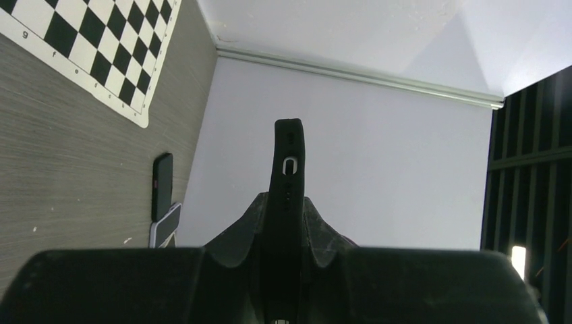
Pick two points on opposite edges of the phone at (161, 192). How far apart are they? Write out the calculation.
Actual span ~ 15.7 cm
Edges: (161, 219), (163, 153)
Span in pixels = sqrt((163 - 161)**2 + (219 - 153)**2) = 66 px
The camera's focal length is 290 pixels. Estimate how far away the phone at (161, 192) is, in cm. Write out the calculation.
Distance = focal length * actual span / span in pixels = 290 * 15.7 / 66 = 69.0 cm
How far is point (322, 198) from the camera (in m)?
0.907
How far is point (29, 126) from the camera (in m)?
0.308
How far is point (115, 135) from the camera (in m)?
0.462
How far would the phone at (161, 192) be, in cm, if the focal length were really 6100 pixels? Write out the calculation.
Distance = focal length * actual span / span in pixels = 6100 * 15.7 / 66 = 1451.1 cm
